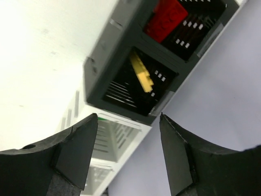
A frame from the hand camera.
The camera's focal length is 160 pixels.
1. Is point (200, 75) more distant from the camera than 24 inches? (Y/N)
N
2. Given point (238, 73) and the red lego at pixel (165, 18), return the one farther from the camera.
Point (238, 73)
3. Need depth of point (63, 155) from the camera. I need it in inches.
3.1 inches
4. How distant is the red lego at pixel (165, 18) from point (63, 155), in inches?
9.2 inches
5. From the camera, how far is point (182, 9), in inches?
9.1 inches
